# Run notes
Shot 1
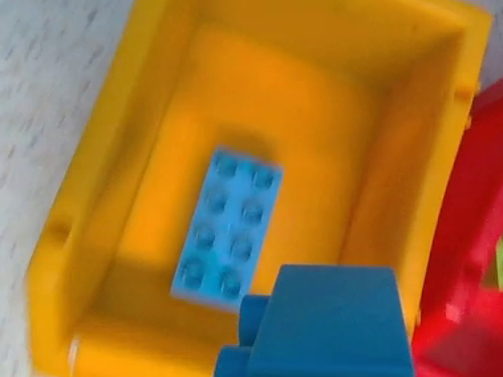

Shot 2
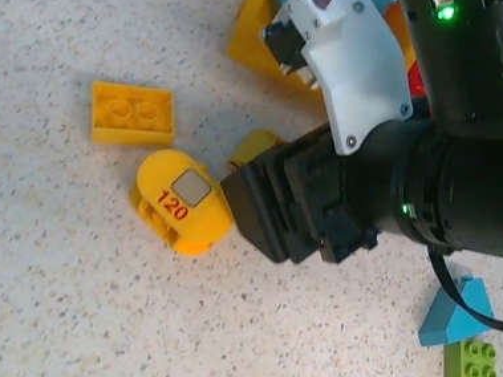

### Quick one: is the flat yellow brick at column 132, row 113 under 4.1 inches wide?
yes

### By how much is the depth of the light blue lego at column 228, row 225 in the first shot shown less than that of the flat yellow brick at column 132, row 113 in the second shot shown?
3.8 inches

